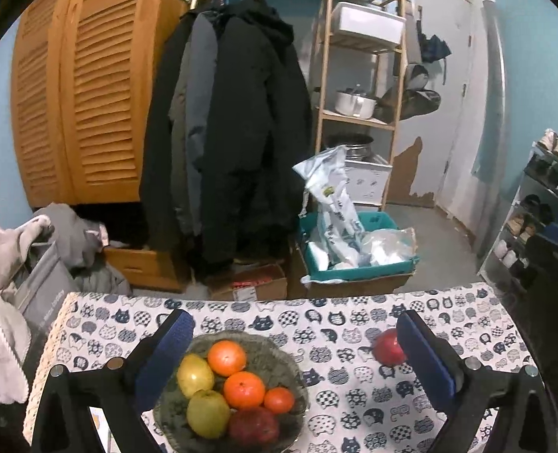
From the lens, the surface at (501, 197) is about 1.08m away.
The distance between the lens and the surface at (287, 306) is 0.47m.
Of the surface at (107, 307) and the bowl at (291, 430), the one in front from the camera's view is the bowl at (291, 430).
Of the surface at (362, 352) and the surface at (166, 78), the one farther from the camera is the surface at (166, 78).
The picture puts the surface at (399, 192) at a depth of 1.76m.
Looking through the camera, the surface at (363, 432) is about 0.26m away.
The distance separating the surface at (399, 192) and the bowl at (291, 430) is roughly 1.86m.
